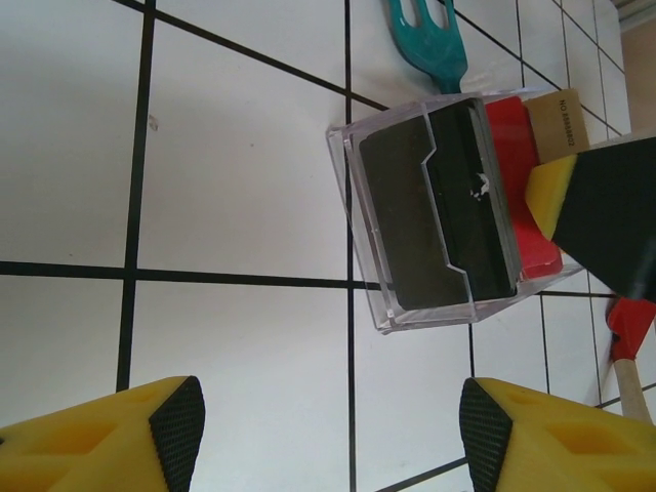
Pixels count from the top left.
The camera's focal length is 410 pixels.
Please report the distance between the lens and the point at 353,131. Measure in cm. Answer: 21.1 centimetres.
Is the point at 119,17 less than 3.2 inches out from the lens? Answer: no
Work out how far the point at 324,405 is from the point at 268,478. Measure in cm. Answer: Somewhere around 3.7 centimetres.
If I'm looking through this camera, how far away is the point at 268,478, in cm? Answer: Roughly 15.9 centimetres from the viewpoint.
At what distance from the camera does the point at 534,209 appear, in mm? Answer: I'd say 180 millimetres.
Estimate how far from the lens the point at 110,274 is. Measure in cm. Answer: Approximately 13.4 centimetres.
